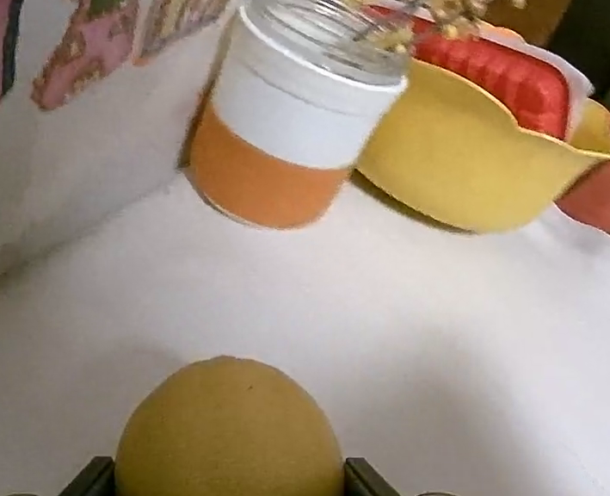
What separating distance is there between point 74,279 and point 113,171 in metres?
0.051

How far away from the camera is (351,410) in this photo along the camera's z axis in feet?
0.814

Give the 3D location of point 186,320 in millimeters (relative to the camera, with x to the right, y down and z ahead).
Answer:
(-46, 28, 247)

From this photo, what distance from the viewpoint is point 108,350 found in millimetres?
219

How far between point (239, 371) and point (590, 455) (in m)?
0.231

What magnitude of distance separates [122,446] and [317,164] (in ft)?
0.598

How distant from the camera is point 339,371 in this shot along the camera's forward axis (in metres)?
0.263

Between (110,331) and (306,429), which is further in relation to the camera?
(110,331)

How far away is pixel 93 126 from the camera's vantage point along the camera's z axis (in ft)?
0.688

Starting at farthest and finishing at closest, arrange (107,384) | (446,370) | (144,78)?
(446,370) > (144,78) > (107,384)

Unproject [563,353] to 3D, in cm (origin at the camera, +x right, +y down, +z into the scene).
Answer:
(15.4, 5.8, 35.3)

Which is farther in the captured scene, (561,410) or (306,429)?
(561,410)

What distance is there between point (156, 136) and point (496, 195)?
0.195m

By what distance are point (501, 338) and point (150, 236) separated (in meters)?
0.193

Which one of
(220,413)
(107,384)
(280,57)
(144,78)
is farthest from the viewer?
(280,57)

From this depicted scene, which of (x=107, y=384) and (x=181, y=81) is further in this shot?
(x=181, y=81)

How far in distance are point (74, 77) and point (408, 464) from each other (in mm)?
184

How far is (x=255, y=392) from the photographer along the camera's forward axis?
142 millimetres

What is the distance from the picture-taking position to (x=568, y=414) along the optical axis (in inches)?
12.22

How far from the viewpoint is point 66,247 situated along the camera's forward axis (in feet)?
0.808

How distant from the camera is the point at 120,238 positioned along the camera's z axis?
0.871 ft

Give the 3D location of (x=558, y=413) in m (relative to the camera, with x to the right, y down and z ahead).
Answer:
(0.134, 0.082, 0.308)

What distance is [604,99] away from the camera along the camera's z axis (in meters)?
0.682
